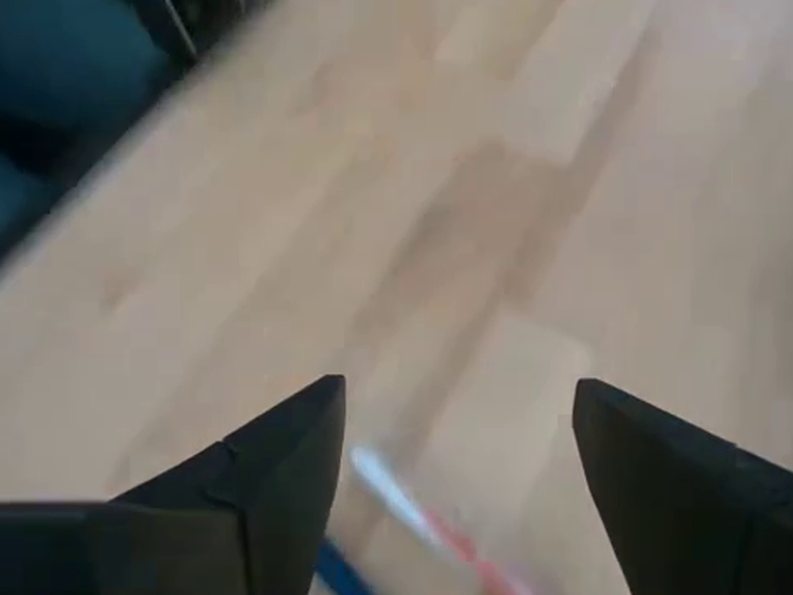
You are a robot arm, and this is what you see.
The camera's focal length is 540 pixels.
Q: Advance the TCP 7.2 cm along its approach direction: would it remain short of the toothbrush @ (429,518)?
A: no
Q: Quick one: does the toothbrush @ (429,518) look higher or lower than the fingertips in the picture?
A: lower
